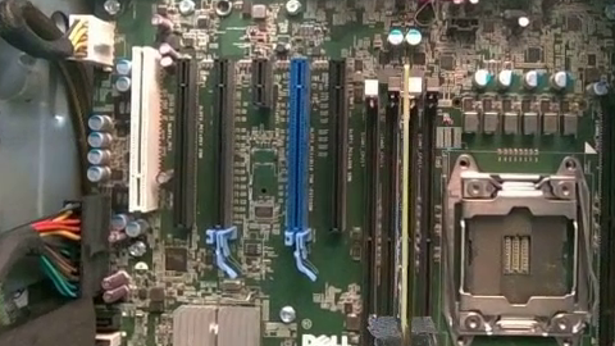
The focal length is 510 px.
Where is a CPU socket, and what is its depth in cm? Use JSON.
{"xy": [518, 272], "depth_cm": 26.6}
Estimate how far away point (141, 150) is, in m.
0.262
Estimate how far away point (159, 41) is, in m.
0.275
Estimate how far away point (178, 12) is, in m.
0.275
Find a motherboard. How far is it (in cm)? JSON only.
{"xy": [324, 163], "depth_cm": 27.1}
